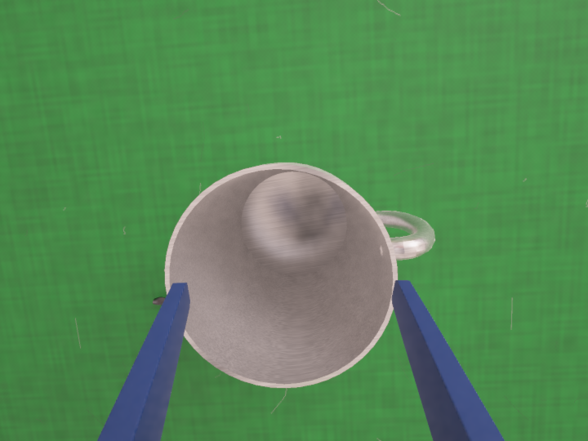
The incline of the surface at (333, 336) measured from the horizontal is 89°.
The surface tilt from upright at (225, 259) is 4°.
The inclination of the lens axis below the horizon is 80°.
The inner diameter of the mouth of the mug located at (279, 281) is 8.8cm.
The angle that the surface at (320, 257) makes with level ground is 0°.
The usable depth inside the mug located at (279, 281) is 12.0cm.
